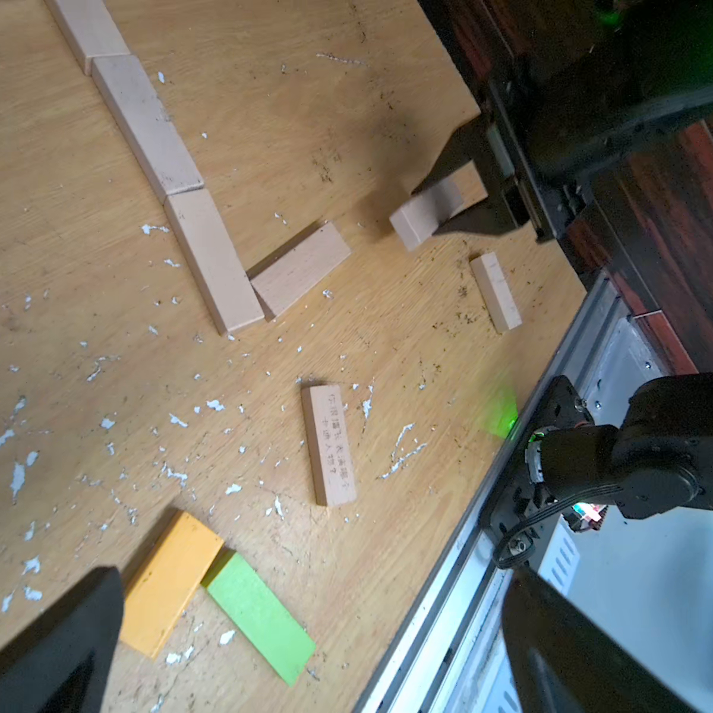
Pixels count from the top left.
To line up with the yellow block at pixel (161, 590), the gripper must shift left.
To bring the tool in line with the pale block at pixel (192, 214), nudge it left.
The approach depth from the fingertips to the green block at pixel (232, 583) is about 85 mm.
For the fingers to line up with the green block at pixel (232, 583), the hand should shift 40 mm left.
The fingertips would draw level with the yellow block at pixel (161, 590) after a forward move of 71 mm.
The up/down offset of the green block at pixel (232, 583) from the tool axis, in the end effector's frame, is 117 mm down.
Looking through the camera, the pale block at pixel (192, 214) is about 258 mm away.
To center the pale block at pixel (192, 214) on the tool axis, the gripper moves 71 mm left and 51 mm up.
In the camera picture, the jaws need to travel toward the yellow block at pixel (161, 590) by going down.
